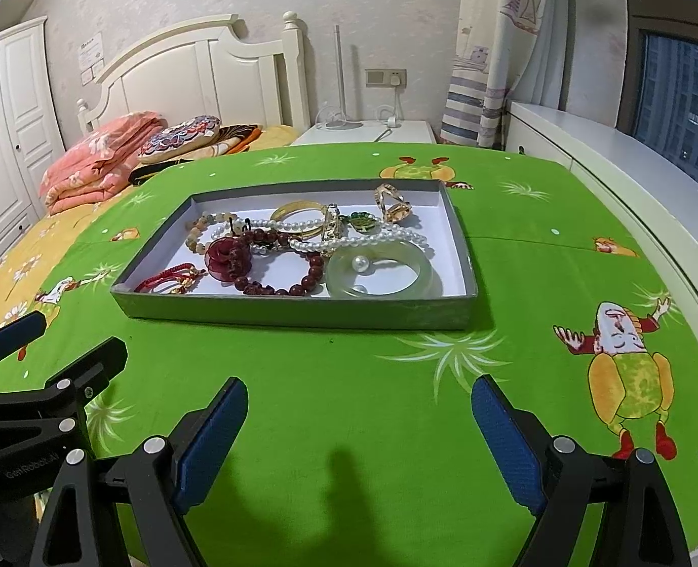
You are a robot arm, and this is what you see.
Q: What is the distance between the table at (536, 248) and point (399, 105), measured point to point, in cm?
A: 121.0 cm
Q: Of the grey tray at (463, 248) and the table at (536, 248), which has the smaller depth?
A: the grey tray
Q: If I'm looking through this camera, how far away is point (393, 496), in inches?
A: 5.0 in
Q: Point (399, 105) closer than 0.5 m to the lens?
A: no
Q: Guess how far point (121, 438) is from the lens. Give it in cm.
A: 15.0 cm
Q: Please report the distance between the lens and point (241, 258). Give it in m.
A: 0.243 m
